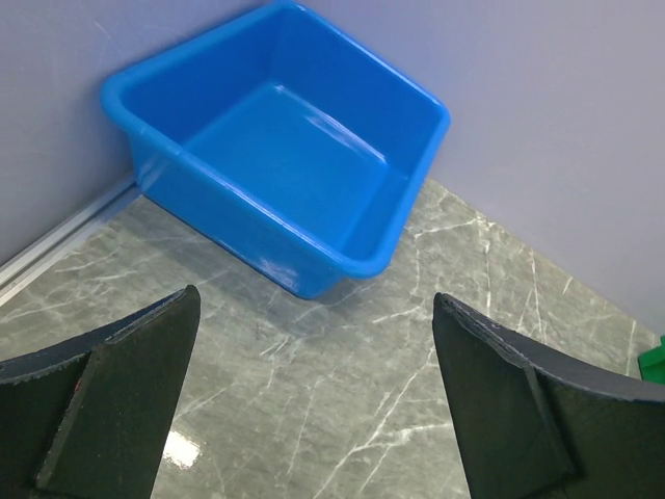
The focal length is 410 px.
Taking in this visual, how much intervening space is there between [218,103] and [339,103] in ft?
0.66

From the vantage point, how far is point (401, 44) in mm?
604

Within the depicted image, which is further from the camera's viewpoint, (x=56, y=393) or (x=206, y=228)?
(x=206, y=228)

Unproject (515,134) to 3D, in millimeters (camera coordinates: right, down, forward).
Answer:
(285, -181, 624)

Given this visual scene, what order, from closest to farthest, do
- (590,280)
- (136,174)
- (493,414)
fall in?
(493,414)
(136,174)
(590,280)

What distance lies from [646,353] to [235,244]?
0.69 meters

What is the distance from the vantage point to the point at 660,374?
634 millimetres

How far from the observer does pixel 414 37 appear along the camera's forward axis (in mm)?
592

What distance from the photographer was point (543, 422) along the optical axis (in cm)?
7.1

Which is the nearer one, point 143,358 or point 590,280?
point 143,358

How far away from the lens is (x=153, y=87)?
0.41 meters

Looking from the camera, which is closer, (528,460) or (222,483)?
(528,460)

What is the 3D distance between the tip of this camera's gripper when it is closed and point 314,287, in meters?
0.29

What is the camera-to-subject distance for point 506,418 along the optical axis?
87 millimetres

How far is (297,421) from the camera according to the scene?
0.40 metres

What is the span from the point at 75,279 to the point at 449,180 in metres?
0.58

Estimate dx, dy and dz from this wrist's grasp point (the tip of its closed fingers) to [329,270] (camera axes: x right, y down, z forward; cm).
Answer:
(0.5, 0.0, 24.3)

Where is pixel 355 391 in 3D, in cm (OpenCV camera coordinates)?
(2.7, 15.1, 44.0)

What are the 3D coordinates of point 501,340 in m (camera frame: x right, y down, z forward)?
(0.041, 0.021, 0.097)

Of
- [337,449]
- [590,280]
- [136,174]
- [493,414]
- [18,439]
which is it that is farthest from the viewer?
[590,280]

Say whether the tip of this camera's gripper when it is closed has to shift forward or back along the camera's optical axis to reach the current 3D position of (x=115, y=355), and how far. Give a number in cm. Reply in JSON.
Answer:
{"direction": "back", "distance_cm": 5.6}

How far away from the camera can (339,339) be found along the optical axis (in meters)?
0.47

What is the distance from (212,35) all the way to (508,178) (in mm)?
496

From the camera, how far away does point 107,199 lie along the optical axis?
45.0 centimetres

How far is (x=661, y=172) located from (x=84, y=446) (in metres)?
0.74

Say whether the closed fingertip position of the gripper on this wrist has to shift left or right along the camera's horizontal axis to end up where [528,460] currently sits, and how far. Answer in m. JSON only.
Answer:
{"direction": "right", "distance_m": 0.044}

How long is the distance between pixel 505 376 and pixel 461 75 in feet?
2.00
